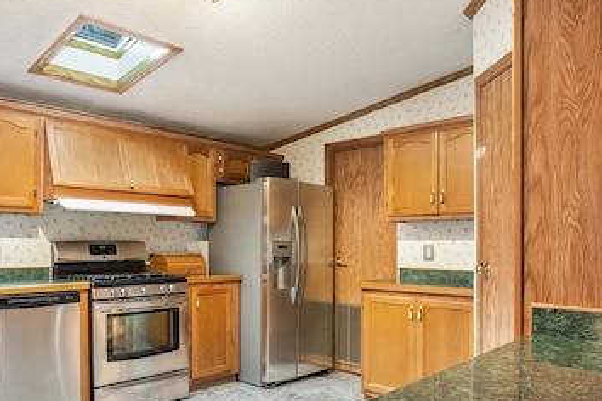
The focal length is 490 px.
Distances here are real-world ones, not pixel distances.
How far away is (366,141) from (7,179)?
115 inches

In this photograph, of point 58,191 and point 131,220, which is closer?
point 58,191

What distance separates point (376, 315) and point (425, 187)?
3.34 feet

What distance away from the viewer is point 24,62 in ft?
9.65

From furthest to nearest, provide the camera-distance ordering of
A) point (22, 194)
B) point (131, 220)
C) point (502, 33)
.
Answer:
point (131, 220)
point (22, 194)
point (502, 33)

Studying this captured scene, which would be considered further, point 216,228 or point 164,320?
point 216,228

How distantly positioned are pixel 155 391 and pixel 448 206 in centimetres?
251

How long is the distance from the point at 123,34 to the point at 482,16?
2.08 m

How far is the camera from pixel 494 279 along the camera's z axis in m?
2.40

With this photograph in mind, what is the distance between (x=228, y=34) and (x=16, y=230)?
78.9 inches

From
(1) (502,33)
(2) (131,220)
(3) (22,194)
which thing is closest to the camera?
(1) (502,33)

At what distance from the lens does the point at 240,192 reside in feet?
13.9

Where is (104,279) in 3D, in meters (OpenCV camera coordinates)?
(-1.35, 0.55, 3.24)

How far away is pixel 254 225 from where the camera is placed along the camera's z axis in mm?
4092

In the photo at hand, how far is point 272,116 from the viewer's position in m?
4.41

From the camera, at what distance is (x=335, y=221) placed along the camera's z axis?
15.6ft

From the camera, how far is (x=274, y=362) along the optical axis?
3.98m

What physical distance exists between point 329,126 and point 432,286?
6.19ft

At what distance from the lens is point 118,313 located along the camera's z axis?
325cm

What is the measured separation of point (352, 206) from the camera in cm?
469

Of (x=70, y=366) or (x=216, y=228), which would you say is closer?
(x=70, y=366)

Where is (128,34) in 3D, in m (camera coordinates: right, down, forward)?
(-1.01, -0.96, 2.88)

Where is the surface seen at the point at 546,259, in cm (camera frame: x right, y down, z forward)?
(75, 19, 156)
